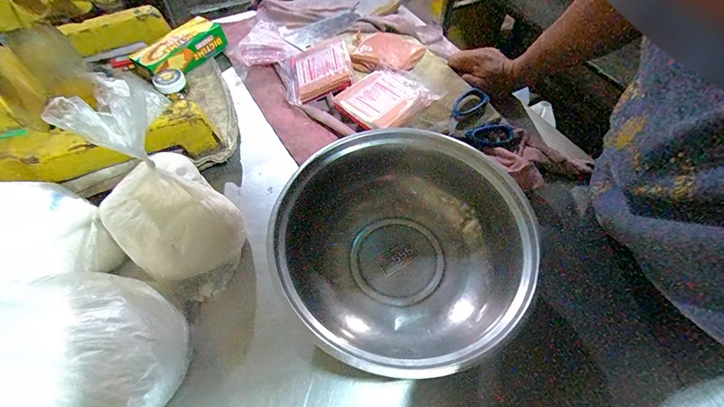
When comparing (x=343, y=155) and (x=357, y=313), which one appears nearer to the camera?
(x=357, y=313)

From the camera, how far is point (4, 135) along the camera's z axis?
434 mm

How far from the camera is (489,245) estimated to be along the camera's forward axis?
427mm

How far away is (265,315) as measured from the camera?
391 mm

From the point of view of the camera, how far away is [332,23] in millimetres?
734

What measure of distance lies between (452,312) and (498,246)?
0.104 m

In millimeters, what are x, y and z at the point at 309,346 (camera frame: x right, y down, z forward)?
(-56, 154, 368)

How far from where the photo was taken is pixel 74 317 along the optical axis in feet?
0.863

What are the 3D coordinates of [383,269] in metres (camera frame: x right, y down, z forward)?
(0.027, 0.083, 0.426)

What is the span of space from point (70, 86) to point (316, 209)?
0.430 m

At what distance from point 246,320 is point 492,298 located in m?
0.279

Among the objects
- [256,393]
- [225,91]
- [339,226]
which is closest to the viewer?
[256,393]

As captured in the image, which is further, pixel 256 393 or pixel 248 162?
pixel 248 162

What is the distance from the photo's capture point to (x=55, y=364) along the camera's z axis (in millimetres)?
239

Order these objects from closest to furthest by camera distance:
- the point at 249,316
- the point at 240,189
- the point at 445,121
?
the point at 249,316, the point at 240,189, the point at 445,121

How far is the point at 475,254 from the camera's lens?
42.6 cm

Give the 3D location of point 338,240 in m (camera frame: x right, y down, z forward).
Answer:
(-0.030, 0.047, 0.432)

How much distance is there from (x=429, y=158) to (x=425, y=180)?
1.18 inches

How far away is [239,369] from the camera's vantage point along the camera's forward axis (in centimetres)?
36.1

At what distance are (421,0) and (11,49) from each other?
2.452 meters

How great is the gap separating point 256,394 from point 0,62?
53.1 centimetres

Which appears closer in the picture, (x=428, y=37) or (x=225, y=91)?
(x=225, y=91)

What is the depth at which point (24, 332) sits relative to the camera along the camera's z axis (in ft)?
0.782
